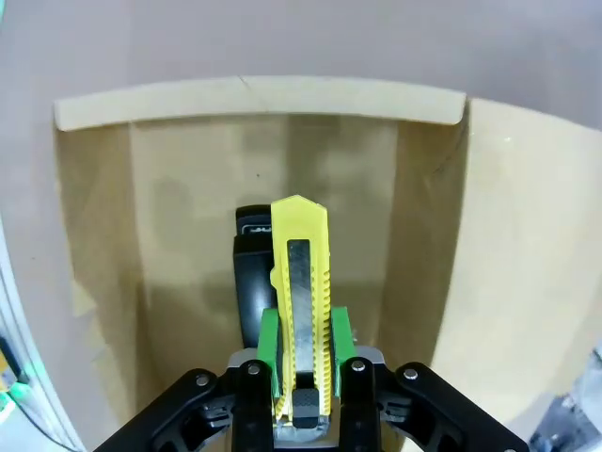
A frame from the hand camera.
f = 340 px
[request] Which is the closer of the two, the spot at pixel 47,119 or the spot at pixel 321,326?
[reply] Between the spot at pixel 47,119 and the spot at pixel 321,326, the one that comes first in depth is the spot at pixel 321,326.
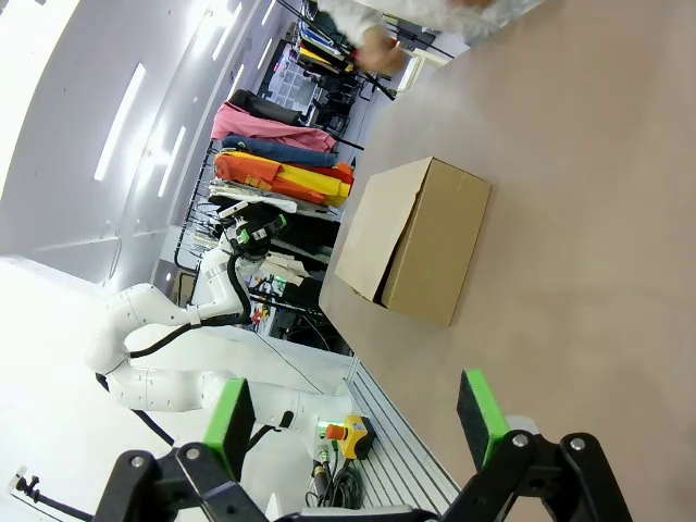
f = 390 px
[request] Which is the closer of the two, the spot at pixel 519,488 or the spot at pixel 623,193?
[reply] Between the spot at pixel 519,488 and the spot at pixel 623,193, the one that comes first in depth is the spot at pixel 519,488.
